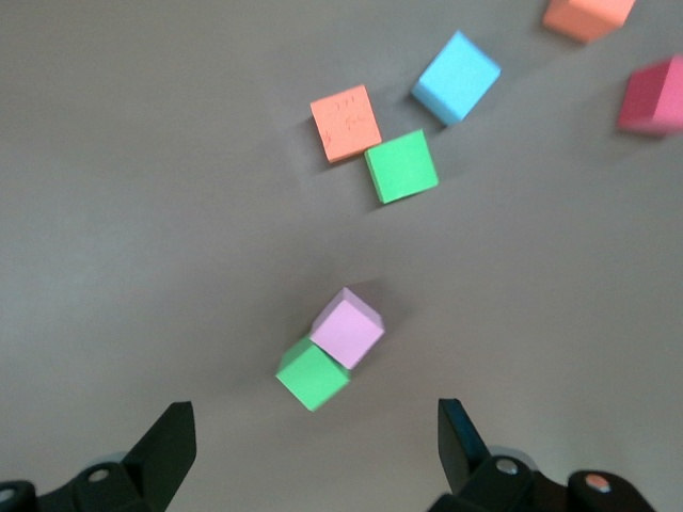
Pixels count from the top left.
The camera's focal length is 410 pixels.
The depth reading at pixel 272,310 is 21 in.
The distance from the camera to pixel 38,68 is 18 in.
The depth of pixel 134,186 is 19 in.
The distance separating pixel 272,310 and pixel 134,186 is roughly 9 in.
